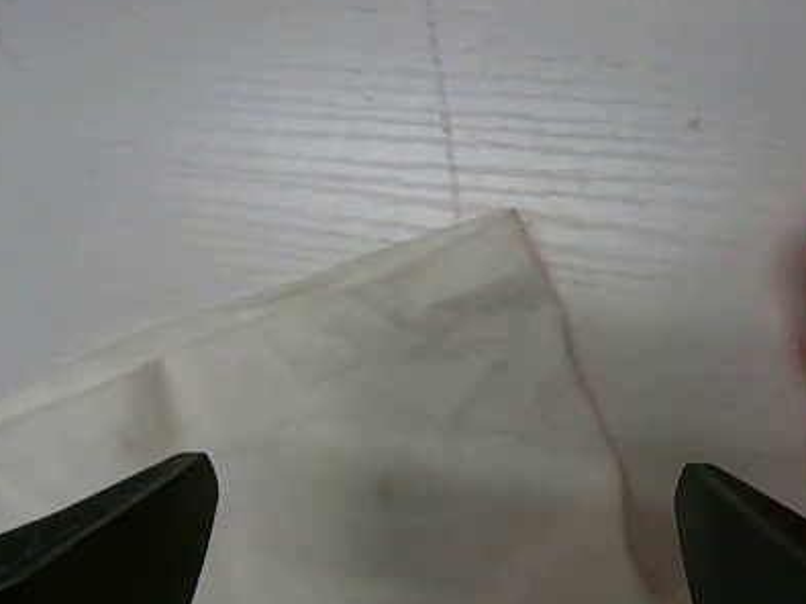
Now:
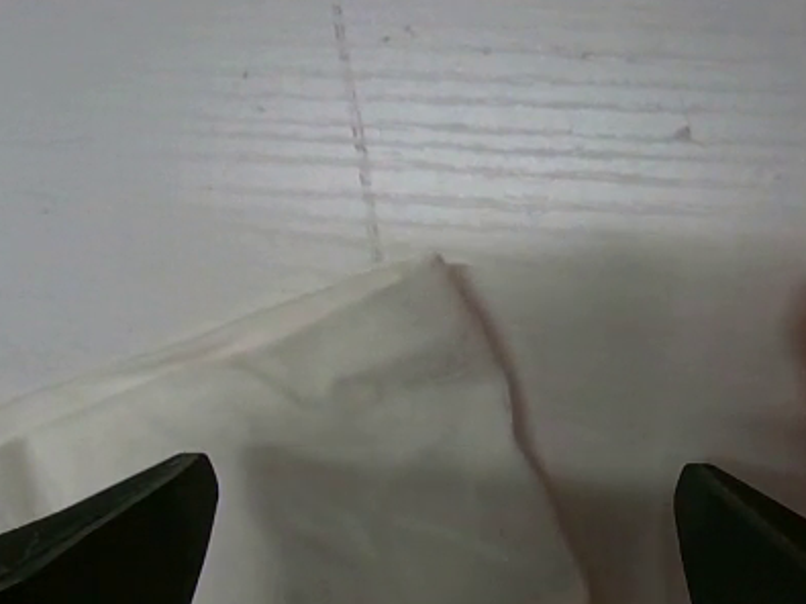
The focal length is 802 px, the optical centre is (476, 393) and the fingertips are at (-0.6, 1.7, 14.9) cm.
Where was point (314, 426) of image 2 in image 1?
[409, 342]
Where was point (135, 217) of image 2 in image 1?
[263, 181]
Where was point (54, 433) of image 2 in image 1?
[189, 355]
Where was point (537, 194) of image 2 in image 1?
[583, 168]
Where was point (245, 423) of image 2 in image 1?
[351, 343]
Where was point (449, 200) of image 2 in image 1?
[515, 171]
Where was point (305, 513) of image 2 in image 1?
[397, 410]
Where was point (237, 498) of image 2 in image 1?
[341, 404]
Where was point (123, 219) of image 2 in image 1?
[253, 182]
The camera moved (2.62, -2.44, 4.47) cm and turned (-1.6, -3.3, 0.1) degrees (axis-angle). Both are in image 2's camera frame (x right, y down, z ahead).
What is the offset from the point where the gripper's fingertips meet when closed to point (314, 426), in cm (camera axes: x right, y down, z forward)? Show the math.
In image 1: (409, 342)
Lens distortion: small
Corrected for the turn = (409, 342) rotated by (1.6, 3.3, -0.1) degrees = (455, 320)
Shift in x = 455 - 314 = 141 px
Pixels from centre = 455 - 476 = -21 px
Depth = (focal length × move right - pixels from centre × move ahead) / shift = (802 × 2.62 - (-21) × 4.47) / 141 = (2101.24 - (-93.87)) / 141 = 2195.11 / 141 = 15.6 cm
Right of the camera = (x - centre x) × depth / focal length = (314 - 476) × 15.6 / 802 = -3.2 cm
Down from the camera = (y - centre y) × depth / focal length = (426 - 393) × 15.6 / 802 = 0.6 cm
Offset = (right, down, depth) - fingertips = (-3.2, 0.6, 15.6) - (-0.6, 1.7, 14.9) = (-2.6, -1.1, 0.7) cm
Would the fingertips close on that exact spot? maybe
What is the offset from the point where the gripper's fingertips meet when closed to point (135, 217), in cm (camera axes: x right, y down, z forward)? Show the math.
In image 1: (263, 181)
Lens distortion: small
Corrected for the turn = (263, 181) rotated by (1.6, 3.3, -0.1) degrees = (310, 160)
Shift in x = 310 - 135 = 175 px
Pixels from centre = 310 - 476 = -166 px
Depth = (focal length × move right - pixels from centre × move ahead) / shift = (802 × 2.62 - (-166) × 4.47) / 175 = (2101.24 - (-742.02)) / 175 = 2843.26 / 175 = 16.2 cm
Right of the camera = (x - centre x) × depth / focal length = (135 - 476) × 16.2 / 802 = -6.9 cm
Down from the camera = (y - centre y) × depth / focal length = (217 - 393) × 16.2 / 802 = -3.6 cm
Offset = (right, down, depth) - fingertips = (-6.9, -3.6, 16.2) - (-0.6, 1.7, 14.9) = (-6.3, -5.3, 1.3) cm
Would the fingertips close on that exact spot? no
